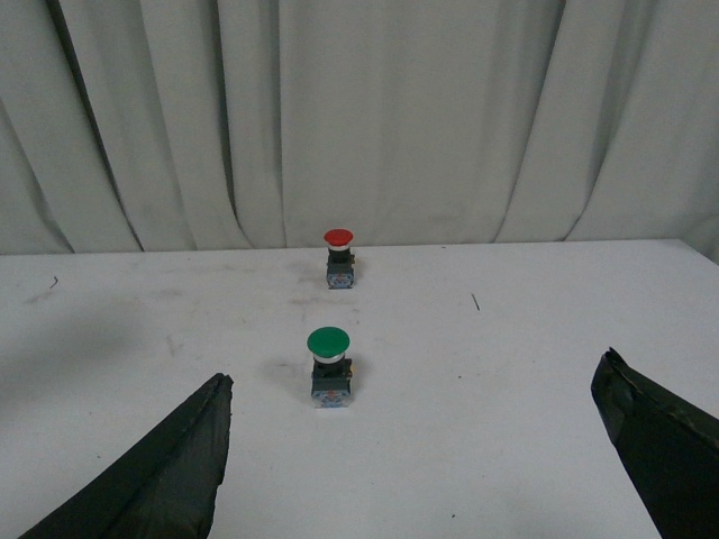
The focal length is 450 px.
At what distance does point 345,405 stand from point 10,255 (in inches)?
24.50

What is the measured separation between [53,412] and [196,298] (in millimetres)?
211

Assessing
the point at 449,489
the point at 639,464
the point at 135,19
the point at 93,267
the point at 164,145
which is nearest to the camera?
the point at 639,464

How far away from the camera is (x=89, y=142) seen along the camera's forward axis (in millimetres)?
591

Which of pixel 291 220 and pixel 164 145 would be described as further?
pixel 291 220

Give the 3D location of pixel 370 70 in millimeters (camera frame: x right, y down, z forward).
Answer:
(12, -253, 549)

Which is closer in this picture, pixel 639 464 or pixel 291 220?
pixel 639 464

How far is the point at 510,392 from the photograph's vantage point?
44.7 centimetres

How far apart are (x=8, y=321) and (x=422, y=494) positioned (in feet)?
1.780

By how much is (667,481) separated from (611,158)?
0.654 metres

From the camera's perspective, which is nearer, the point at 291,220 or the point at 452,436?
the point at 452,436

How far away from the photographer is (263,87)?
0.557 m

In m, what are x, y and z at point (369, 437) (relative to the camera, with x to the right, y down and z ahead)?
(0.008, 0.147, 0.403)

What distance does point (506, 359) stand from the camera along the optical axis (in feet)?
1.606

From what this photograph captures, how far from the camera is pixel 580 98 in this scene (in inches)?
22.74

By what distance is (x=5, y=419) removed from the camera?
424 millimetres

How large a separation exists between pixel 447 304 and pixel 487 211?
0.613 feet

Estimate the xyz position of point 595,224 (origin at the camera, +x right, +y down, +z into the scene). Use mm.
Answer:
(370, -80, 697)

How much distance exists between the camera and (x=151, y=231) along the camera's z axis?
0.678 meters

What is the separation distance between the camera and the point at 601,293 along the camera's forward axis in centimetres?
59.7

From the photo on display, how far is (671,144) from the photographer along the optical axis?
62.0 cm

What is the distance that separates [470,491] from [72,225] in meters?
0.657

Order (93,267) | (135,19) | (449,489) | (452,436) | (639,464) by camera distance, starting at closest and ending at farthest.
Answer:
(639,464) < (449,489) < (452,436) < (135,19) < (93,267)
